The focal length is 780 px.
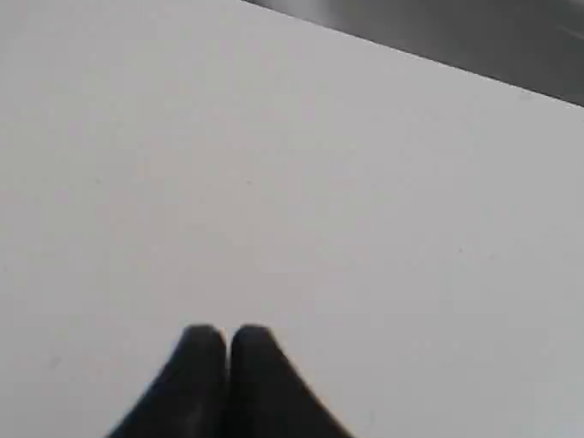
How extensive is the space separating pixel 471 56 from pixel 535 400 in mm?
1182

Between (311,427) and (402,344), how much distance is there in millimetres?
328

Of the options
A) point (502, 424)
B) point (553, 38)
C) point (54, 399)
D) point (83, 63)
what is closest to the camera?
point (54, 399)

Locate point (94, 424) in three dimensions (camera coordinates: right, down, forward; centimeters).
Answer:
(-8.0, 8.3, 31.3)

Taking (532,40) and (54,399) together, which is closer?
(54,399)

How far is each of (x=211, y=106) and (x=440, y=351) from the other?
0.761 feet

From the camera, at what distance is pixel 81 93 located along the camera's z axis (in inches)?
19.70

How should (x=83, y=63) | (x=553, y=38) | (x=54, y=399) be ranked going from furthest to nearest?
(x=553, y=38)
(x=83, y=63)
(x=54, y=399)

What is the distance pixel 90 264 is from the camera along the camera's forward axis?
38.2cm

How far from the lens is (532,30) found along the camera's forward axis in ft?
4.818

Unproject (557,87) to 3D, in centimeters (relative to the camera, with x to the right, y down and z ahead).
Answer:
(50.1, -25.0, 152.8)

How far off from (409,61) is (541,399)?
38.0cm

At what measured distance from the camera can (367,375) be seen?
38.4cm

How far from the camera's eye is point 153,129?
1.621ft

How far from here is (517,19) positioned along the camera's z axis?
1.457 m

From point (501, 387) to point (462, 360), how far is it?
22mm

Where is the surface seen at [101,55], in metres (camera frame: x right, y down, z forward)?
(-0.136, -0.117, 0.546)

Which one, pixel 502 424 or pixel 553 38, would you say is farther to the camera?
pixel 553 38

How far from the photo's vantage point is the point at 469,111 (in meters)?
0.663

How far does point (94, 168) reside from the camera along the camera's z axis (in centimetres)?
44.3

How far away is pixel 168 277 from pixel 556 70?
1284 mm

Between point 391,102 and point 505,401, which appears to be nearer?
point 505,401

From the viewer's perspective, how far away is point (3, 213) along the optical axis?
15.37 inches
